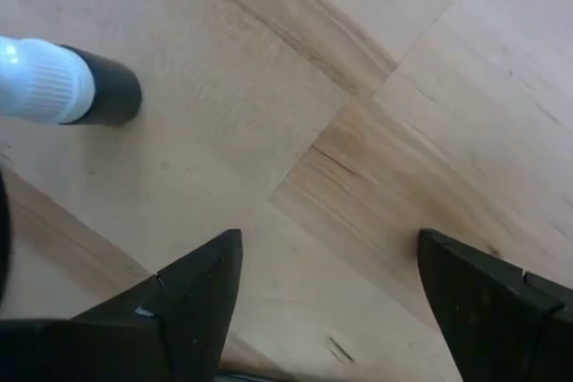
In the wrist view, the vertical jog that puts the tool tip in line with the dark white-capped vial at (46, 83) is 51 millimeters up.
The scene depth at the dark white-capped vial at (46, 83) is 68 millimeters.
Relative to the jaws, the side-to-side position of the dark white-capped vial at (46, 83) is 62 millimeters left.
